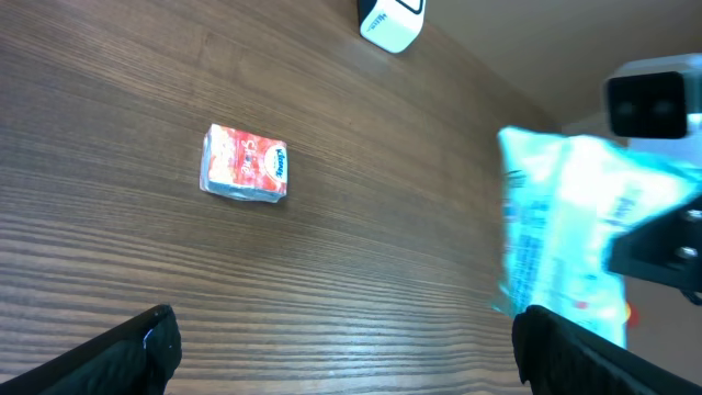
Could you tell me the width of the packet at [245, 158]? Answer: roughly 2.8 in
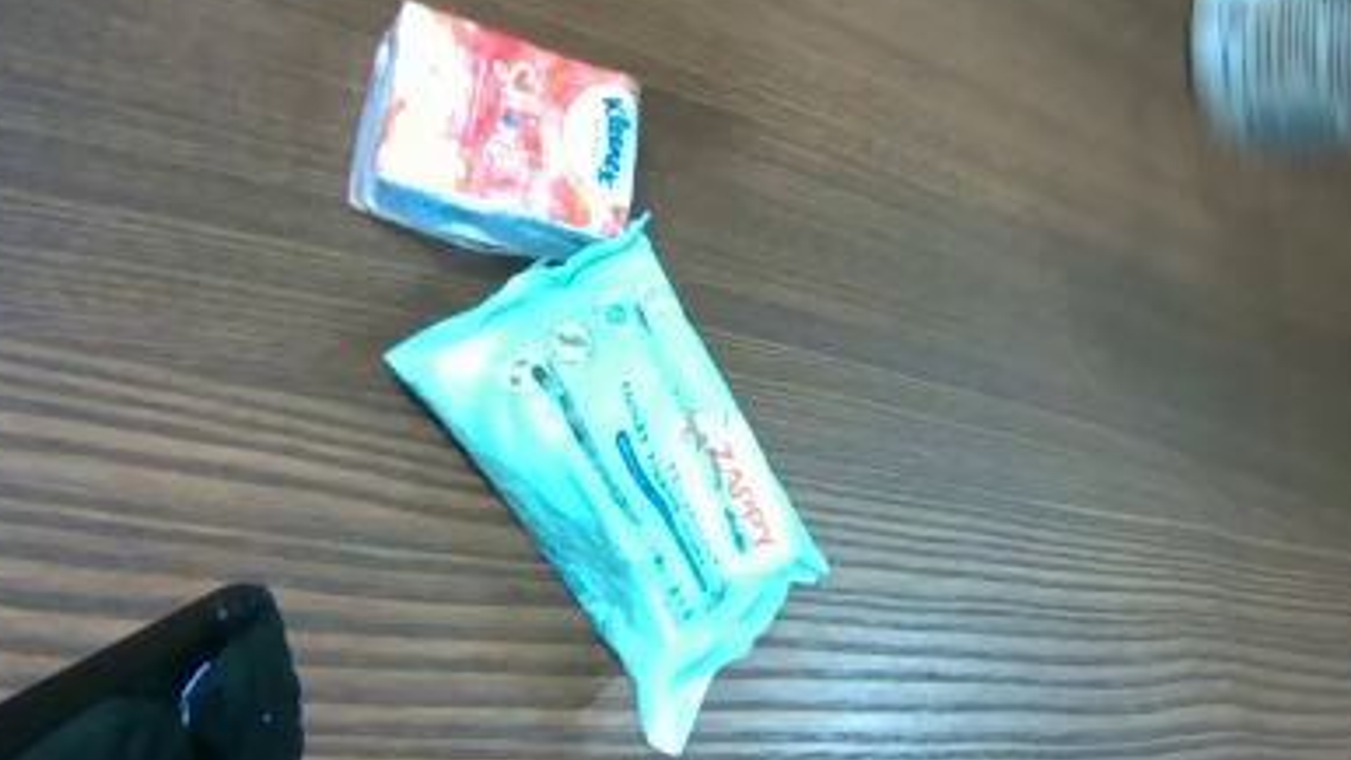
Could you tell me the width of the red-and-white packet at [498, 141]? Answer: roughly 2.9 in
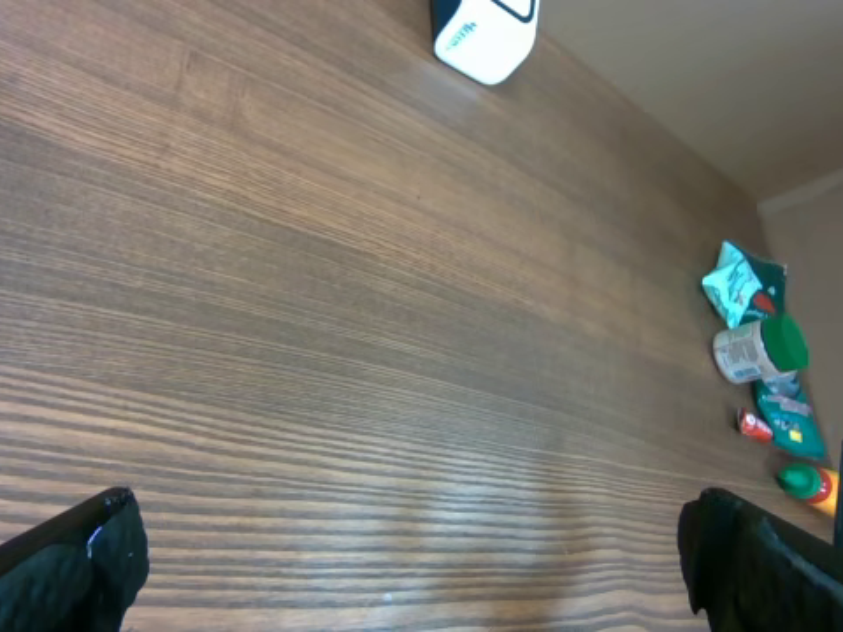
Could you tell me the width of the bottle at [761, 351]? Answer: roughly 2.5 in
